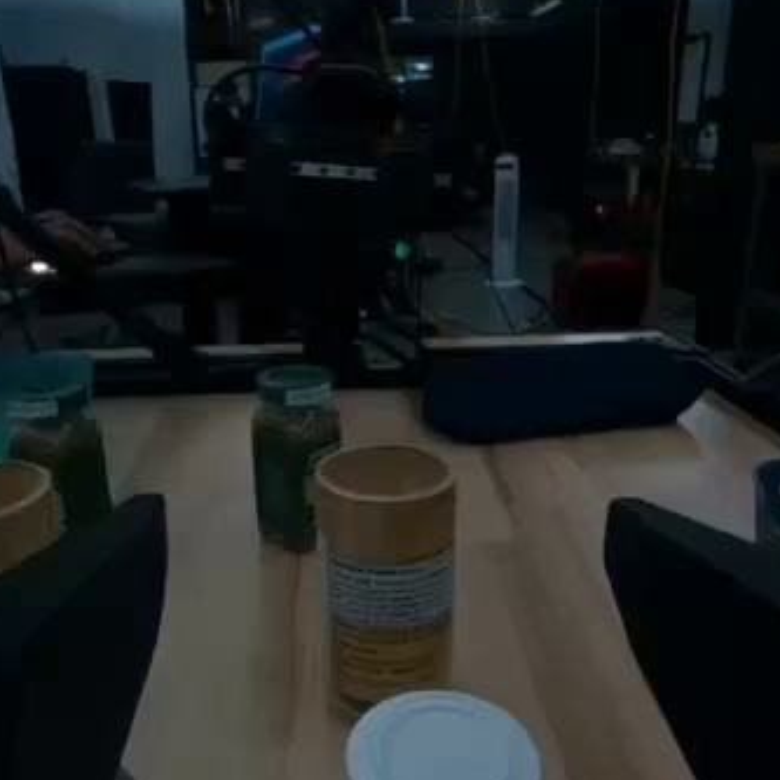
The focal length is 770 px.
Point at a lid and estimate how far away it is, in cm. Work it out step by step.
Pixel: (443, 755)
Edges: (347, 751), (537, 751)
Apparent span = 537 - 347 = 190 px
Physical span ≈ 4.3 cm
Depth = focal length × physical span / apparent span = 770 × 4.3 / 190 = 17.4 cm
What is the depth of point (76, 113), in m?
5.584
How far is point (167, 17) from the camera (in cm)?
543.5
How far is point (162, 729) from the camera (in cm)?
32.8
